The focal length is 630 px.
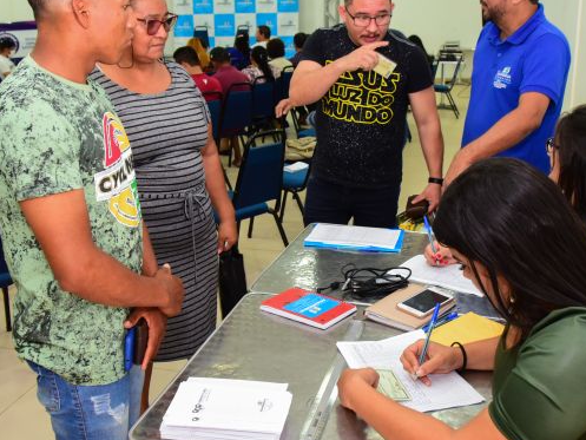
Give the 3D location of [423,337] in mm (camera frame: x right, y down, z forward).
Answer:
(298, 269, 1418)

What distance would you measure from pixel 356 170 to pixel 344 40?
485 mm

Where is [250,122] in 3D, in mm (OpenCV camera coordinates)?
(-393, -911, 5857)

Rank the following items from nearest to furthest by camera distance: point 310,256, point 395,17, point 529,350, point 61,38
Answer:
point 529,350 → point 61,38 → point 310,256 → point 395,17

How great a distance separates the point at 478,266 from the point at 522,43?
59.8 inches

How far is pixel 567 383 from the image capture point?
865 millimetres

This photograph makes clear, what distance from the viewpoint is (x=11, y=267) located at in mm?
1217

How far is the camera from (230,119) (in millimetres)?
5413

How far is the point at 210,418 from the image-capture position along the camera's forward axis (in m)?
1.11

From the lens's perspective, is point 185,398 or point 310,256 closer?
point 185,398

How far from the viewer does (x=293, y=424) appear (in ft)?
3.75

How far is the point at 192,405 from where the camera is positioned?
1158 millimetres

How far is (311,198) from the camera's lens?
2.45m

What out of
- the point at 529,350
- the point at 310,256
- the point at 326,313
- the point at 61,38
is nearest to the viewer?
the point at 529,350

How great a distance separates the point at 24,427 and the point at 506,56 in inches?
88.5

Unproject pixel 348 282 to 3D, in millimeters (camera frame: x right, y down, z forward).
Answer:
(152, 171, 1712)

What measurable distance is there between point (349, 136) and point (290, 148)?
2.41 meters

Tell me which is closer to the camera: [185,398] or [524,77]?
[185,398]

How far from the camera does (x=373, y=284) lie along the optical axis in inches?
66.4

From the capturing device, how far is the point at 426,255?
184 cm

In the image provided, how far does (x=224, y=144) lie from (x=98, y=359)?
580cm

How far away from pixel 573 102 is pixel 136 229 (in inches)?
137

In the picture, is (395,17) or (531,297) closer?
(531,297)
